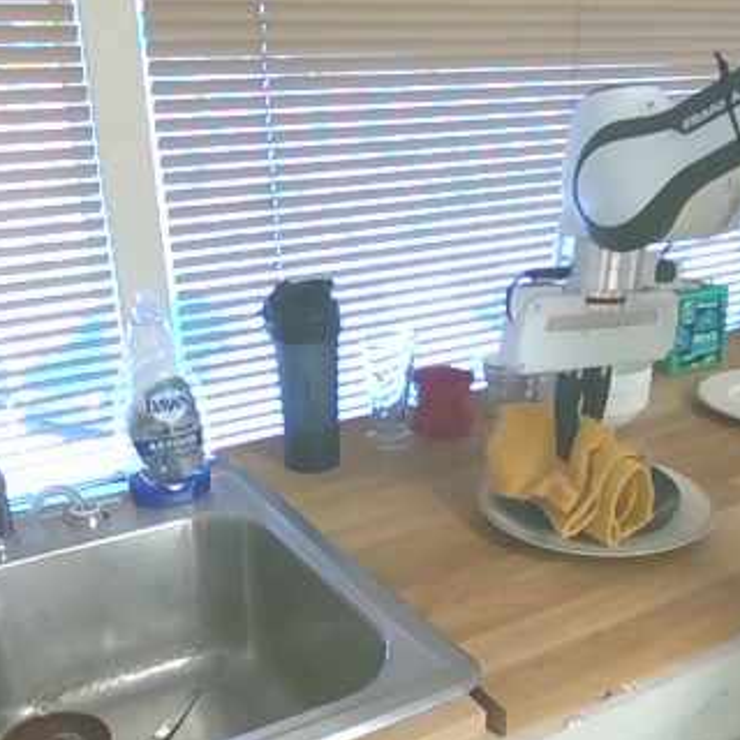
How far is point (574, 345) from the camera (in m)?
0.88
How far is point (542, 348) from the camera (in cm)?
86.7
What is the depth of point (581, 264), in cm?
85.0
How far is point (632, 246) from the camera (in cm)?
73.3
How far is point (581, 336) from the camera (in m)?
0.88
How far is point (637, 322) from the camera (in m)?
0.91
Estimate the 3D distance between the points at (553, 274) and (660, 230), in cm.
15.3
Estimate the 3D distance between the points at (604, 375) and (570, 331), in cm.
7.6
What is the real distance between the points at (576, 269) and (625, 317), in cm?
8.6
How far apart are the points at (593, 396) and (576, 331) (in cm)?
7.9
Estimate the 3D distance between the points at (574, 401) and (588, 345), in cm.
5.8
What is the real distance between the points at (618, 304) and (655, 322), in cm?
7.0
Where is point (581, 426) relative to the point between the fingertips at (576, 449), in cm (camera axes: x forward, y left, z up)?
-2.2, 0.1, 2.3
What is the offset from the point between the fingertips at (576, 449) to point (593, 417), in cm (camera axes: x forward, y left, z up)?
-1.9, -1.2, 3.2
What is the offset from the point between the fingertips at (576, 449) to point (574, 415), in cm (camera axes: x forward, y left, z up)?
-3.2, 1.0, 3.4
